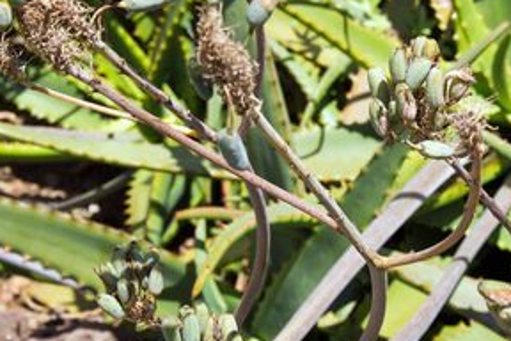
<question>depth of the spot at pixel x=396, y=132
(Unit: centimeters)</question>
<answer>Roughly 63.7 centimeters from the viewpoint.</answer>
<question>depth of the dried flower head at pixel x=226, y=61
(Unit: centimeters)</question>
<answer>Roughly 63.6 centimeters from the viewpoint.</answer>
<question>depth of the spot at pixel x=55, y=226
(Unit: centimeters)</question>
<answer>Roughly 92.1 centimeters from the viewpoint.</answer>
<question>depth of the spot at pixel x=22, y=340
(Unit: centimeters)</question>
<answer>Roughly 101.9 centimeters from the viewpoint.</answer>
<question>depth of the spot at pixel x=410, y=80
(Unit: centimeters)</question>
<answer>Roughly 61.7 centimeters from the viewpoint.</answer>
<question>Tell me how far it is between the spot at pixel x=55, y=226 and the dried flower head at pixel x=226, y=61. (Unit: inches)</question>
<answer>Somewhere around 12.5 inches.</answer>
